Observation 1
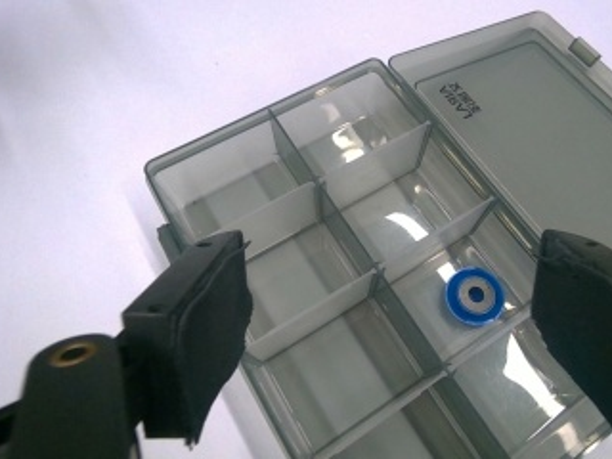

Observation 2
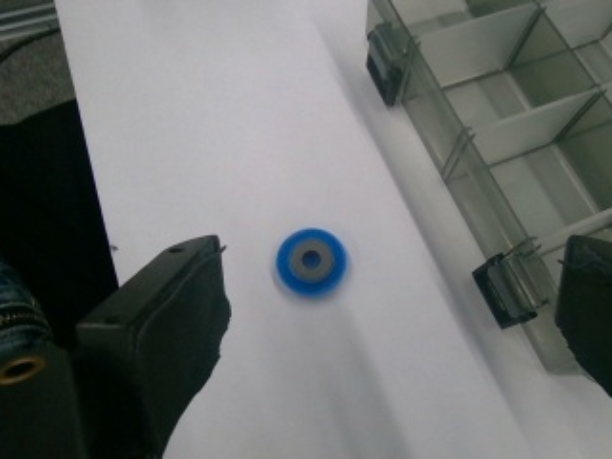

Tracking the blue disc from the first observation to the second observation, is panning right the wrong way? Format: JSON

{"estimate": "yes"}

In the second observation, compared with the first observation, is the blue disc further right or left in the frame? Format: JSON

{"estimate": "left"}

